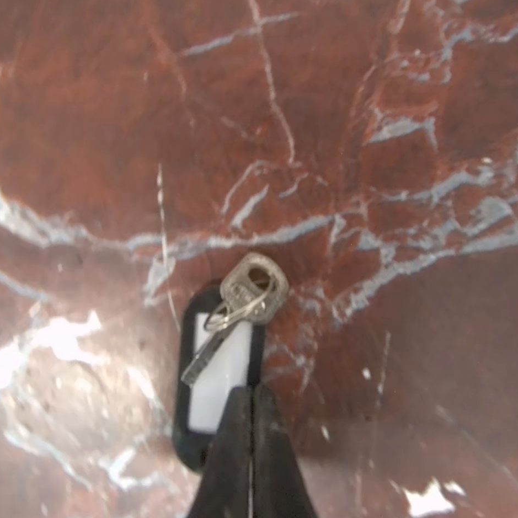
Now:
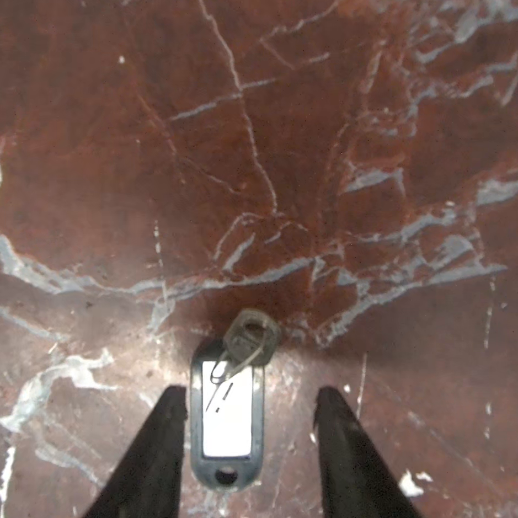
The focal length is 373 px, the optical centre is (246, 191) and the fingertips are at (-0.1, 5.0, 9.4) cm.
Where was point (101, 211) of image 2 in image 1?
[100, 152]
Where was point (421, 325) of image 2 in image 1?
[453, 301]
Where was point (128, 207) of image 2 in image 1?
[130, 149]
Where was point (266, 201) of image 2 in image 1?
[283, 149]
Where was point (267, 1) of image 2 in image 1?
out of view
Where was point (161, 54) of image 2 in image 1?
out of view
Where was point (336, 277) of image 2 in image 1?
[358, 240]
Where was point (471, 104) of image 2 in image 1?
[511, 50]
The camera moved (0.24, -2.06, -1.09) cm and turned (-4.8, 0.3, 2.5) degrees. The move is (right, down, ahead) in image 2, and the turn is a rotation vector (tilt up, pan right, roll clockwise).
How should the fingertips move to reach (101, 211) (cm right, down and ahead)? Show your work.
Match in image 1: (100, 152)
Lens distortion: small
Without the rotation = (100, 152) rotated by (4.8, -0.3, -2.5) degrees = (94, 127)
Shift in y = 127 - 211 = -84 px
Pixels from centre = 127 - 191 = -64 px
Depth = (focal length * move down - pixels from centre * move ahead) / shift = (373 * (-2.06) - (-64) * (-1.09)) / (-84) = (-768.38 - 69.76) / (-84) = -838.14 / (-84) = 10.0 cm
Right of the camera = (x - centre x) * depth / focal length = (101 - 246) * 10.0 / 373 = -3.9 cm
Down from the camera = (y - centre y) * depth / focal length = (211 - 191) * 10.0 / 373 = 0.5 cm
Offset = (right, down, depth) - fingertips = (-3.9, 0.5, 10.0) - (-0.1, 5.0, 9.4) = (-3.8, -4.5, 0.6) cm
Between the fingers? no
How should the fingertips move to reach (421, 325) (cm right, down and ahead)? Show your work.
Match in image 1: (453, 301)
Lens distortion: small
Without the rotation = (453, 301) rotated by (4.8, -0.3, -2.5) degrees = (450, 259)
Shift in y = 259 - 325 = -66 px
Pixels from centre = 259 - 191 = 68 px
Depth = (focal length * move down - pixels from centre * move ahead) / shift = (373 * (-2.06) - 68 * (-1.09)) / (-66) = (-768.38 - (-74.12)) / (-66) = -694.26 / (-66) = 10.5 cm
Right of the camera ≈ 4.9 cm
Down from the camera ≈ 3.5 cm
Offset = (right, down, depth) - fingertips = (4.9, 3.5, 10.5) - (-0.1, 5.0, 9.4) = (5.0, -1.5, 1.1) cm
Between the fingers? no
